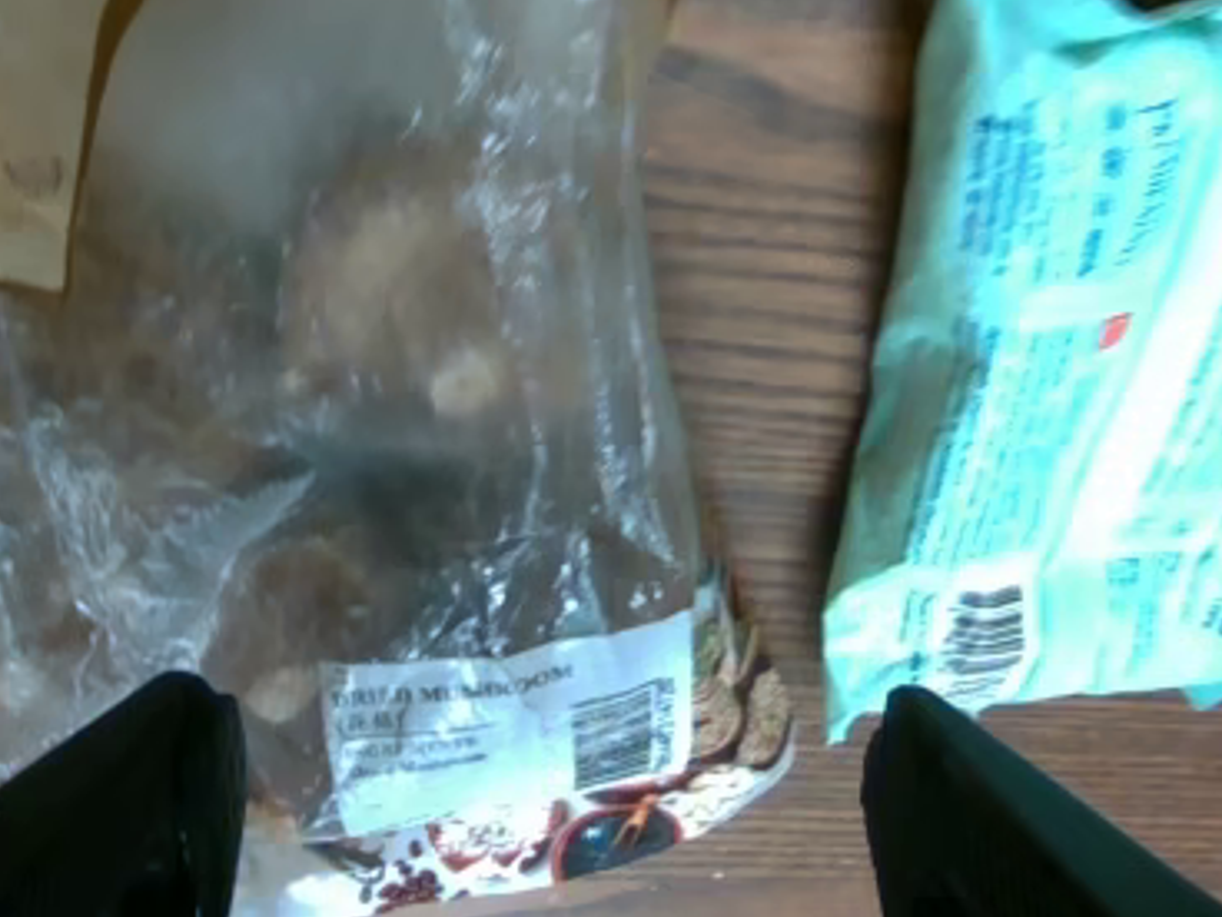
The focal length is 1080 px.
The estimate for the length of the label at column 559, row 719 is 4.8 centimeters.
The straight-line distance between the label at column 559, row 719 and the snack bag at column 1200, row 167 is 10.3 centimeters.
